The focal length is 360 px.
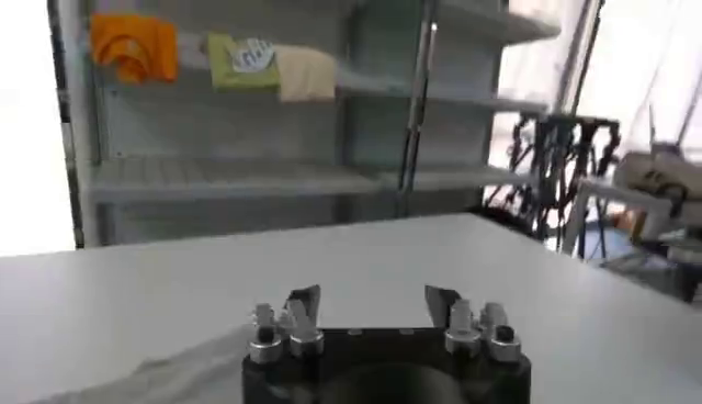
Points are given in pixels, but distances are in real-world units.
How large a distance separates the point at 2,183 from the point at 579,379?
176.5 centimetres

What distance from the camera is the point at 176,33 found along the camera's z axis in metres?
0.93

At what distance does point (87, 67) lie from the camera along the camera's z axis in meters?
1.12

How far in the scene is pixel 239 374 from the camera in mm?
304

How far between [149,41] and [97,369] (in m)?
0.85

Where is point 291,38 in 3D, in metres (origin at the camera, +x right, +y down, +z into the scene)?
(-0.245, -0.673, 1.448)

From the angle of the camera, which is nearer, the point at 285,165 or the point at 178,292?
the point at 178,292

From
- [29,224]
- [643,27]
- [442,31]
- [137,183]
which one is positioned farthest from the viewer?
[643,27]

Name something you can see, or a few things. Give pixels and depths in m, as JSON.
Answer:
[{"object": "shirt", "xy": [165, 368], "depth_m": 0.299}]

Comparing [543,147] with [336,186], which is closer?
[336,186]

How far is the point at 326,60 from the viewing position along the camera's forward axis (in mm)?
1135

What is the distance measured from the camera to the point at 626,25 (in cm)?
297.2

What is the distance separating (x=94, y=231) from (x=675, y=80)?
15.302 ft

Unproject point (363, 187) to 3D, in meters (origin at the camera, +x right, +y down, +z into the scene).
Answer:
(0.042, -0.071, 1.328)

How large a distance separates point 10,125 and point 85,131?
31.0 centimetres

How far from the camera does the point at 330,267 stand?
20.42 inches

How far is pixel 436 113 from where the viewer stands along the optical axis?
1.90 metres

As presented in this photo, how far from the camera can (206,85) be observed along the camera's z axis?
4.327ft
